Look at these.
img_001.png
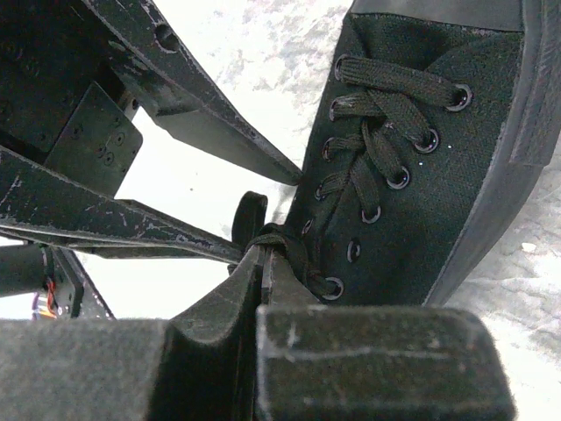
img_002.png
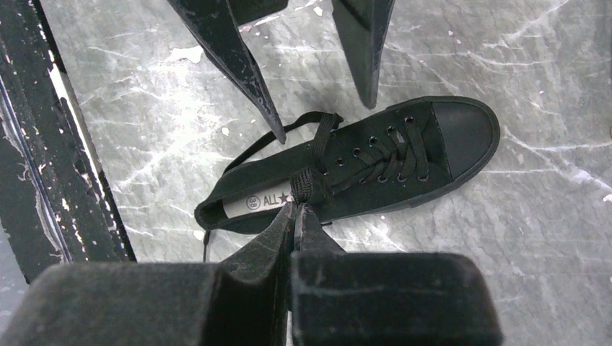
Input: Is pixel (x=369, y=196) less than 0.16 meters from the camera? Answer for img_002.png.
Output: nope
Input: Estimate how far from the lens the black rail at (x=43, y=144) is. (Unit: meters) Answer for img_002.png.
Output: I'd estimate 0.315 meters.
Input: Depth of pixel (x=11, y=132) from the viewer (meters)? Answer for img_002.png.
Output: Pixel (x=11, y=132) sits about 0.313 meters away.
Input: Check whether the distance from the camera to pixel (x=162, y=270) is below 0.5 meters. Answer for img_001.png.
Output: yep
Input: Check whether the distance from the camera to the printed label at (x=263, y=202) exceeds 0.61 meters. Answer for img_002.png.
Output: nope
